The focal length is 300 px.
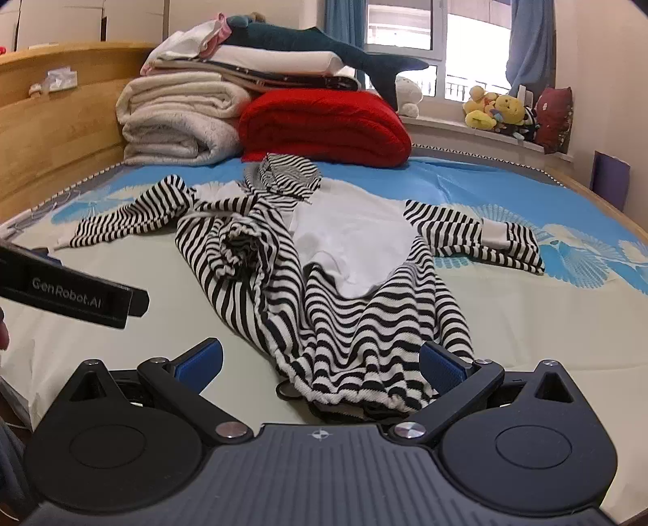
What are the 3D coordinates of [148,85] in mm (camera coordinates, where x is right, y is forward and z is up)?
(-707, 921, 765)

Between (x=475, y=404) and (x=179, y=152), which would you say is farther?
(x=179, y=152)

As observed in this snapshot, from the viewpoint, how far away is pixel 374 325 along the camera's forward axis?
9.98 inches

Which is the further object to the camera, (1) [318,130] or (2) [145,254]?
(1) [318,130]

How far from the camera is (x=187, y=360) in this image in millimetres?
97

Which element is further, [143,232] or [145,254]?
[143,232]

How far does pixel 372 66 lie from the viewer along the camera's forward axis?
94.5 centimetres

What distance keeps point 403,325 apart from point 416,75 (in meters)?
2.353

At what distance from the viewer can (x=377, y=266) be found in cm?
39.3

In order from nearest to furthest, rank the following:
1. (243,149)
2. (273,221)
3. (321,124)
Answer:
1. (273,221)
2. (321,124)
3. (243,149)

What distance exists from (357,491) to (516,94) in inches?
87.33

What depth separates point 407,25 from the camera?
5.535 feet

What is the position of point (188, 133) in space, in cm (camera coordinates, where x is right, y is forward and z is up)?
(-47.8, 94.2, 50.0)

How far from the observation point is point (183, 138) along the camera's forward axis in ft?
3.179

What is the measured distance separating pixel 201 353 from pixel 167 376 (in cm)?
3.0

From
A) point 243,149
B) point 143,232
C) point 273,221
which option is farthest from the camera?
point 243,149

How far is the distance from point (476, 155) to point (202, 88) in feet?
4.109

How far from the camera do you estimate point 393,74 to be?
37.01 inches

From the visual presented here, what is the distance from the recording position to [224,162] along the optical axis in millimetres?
1008

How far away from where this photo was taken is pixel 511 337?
29.9cm

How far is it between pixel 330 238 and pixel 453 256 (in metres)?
0.205

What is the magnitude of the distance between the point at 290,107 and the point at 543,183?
1.067 meters

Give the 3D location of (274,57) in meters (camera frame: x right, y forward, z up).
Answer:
(-0.166, 0.898, 0.780)
